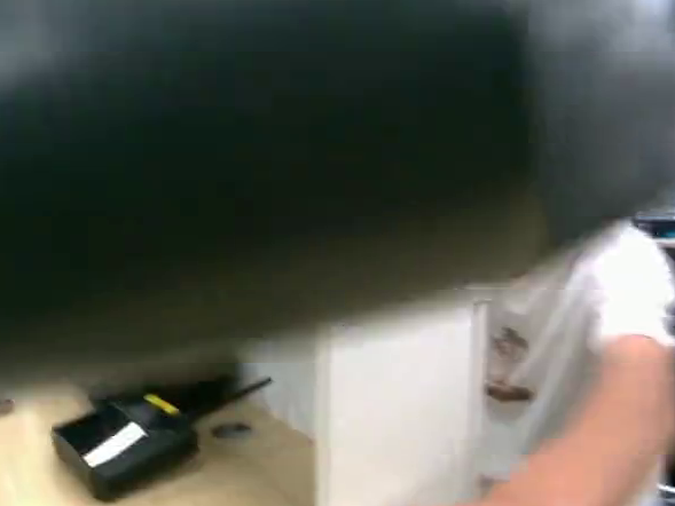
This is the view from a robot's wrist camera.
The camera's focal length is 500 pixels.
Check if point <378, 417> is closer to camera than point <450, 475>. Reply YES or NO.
YES
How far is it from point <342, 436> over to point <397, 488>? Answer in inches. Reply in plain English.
roughly 3.5 inches
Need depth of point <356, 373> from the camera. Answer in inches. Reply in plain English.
The camera is 15.5 inches from point <356, 373>.
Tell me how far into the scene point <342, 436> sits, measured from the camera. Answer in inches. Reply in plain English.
About 15.1 inches.
